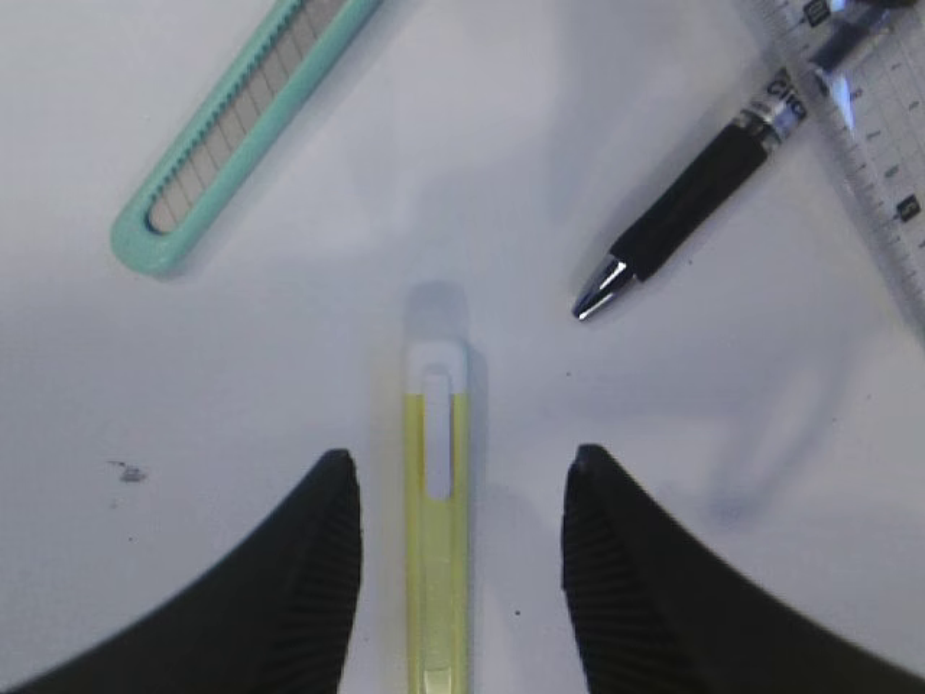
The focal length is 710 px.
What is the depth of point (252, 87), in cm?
15.0
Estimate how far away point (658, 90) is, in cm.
16.2
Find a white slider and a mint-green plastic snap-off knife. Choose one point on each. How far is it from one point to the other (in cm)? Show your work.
White slider: at (438, 448), depth ≈ 16.1 cm
Mint-green plastic snap-off knife: at (239, 123), depth ≈ 15.2 cm
Difference across the image ≈ 8.3 cm
Depth difference = 16.1 - 15.2 = 0.9 cm
Straight-line distance = √(difference across the image² + depth difference²) = √(8.3² + 0.9²) = 8.3 cm
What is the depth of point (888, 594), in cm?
19.0
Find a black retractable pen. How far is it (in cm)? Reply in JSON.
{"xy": [688, 210], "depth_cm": 15.9}
